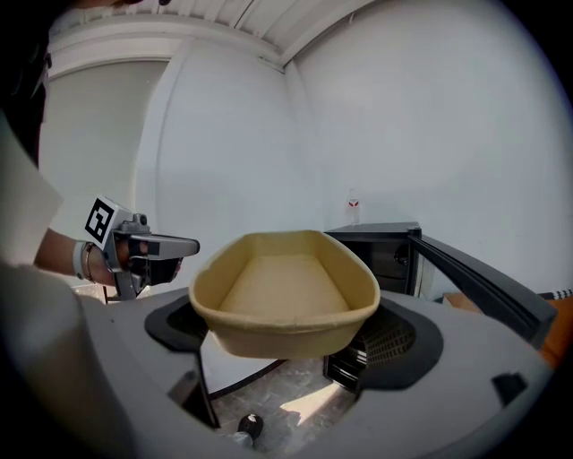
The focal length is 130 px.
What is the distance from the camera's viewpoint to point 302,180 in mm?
1002

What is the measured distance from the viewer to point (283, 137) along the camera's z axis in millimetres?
903

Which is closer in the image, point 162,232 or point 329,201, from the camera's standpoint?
point 162,232

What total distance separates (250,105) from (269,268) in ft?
3.527

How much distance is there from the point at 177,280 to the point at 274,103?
4.368ft

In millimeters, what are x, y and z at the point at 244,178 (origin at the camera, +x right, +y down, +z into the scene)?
(-237, -266, 713)

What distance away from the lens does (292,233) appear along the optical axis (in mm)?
193

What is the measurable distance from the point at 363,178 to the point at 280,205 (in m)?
0.542

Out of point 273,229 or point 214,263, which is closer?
point 214,263

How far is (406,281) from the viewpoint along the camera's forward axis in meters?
0.310

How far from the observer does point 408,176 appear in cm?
53.0

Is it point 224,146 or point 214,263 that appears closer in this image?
point 214,263

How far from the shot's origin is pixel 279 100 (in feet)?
2.936

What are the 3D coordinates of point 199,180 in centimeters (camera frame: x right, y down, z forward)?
(-42.1, -21.9, 56.1)

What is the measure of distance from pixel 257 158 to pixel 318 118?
0.588 metres

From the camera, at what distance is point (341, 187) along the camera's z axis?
840 millimetres

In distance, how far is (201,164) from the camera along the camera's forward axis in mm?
567

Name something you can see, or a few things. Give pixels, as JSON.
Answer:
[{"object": "container", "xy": [282, 288]}]
